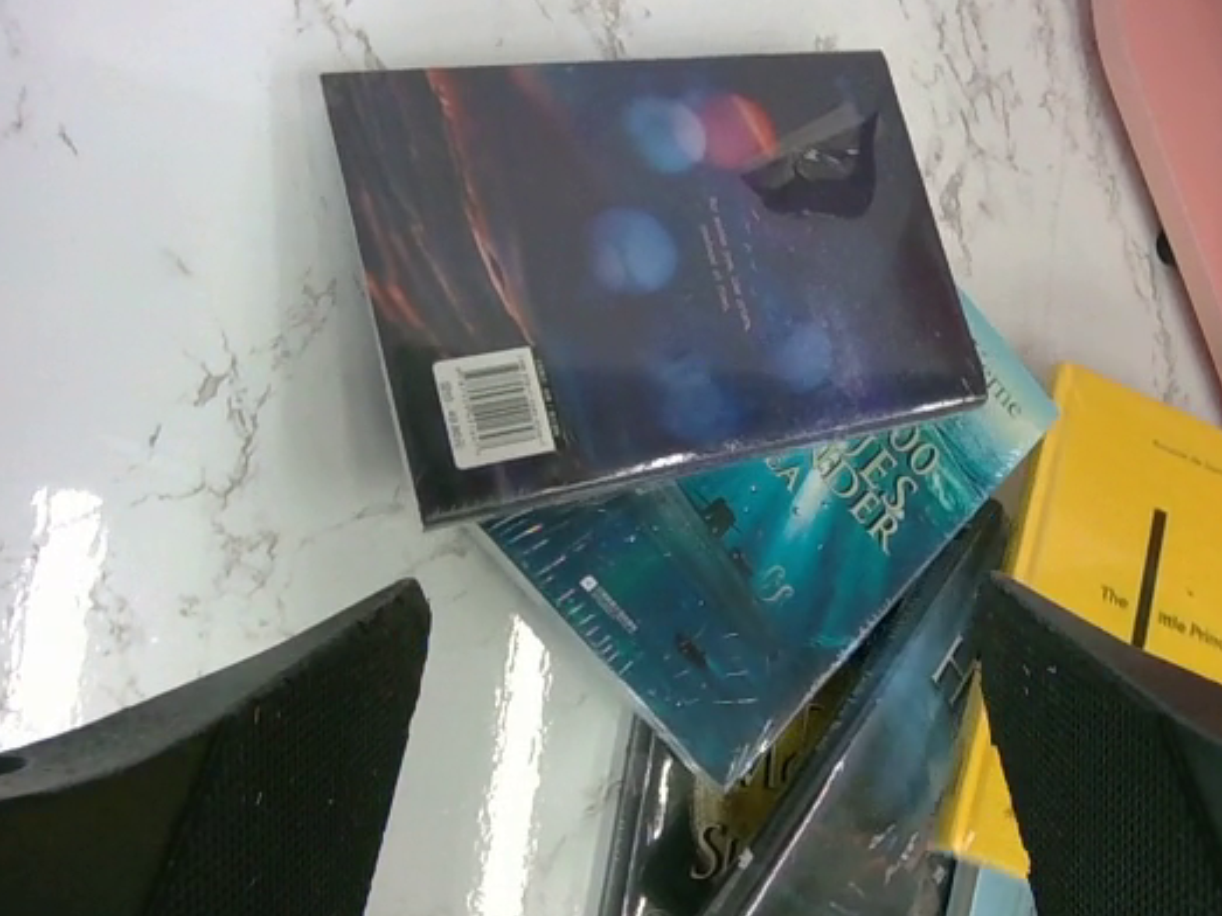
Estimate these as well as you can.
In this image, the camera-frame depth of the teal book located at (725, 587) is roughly three hundred twenty-nine millimetres.
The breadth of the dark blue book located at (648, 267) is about one hundred forty-nine millimetres.
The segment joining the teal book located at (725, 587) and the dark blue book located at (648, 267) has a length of one hundred sixteen millimetres.
